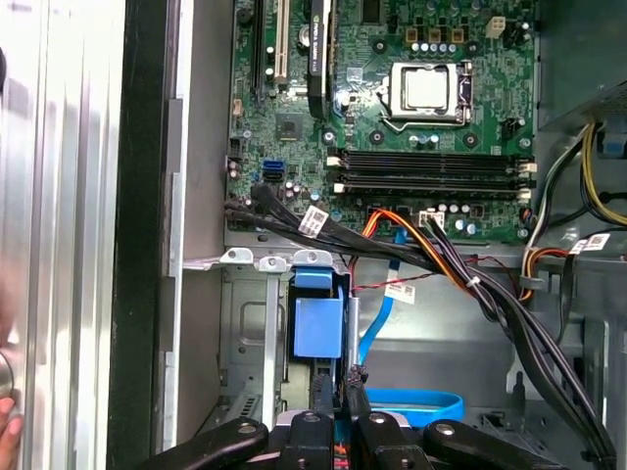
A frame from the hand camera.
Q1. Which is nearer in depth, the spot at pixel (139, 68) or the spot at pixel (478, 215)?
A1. spot at pixel (139, 68)

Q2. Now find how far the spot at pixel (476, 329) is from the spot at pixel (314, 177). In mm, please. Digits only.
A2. 186

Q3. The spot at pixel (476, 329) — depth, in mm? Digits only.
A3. 327

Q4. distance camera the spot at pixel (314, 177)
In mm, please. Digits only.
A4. 313

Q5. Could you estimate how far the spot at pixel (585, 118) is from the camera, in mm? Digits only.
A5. 286

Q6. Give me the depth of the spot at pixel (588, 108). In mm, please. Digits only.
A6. 268

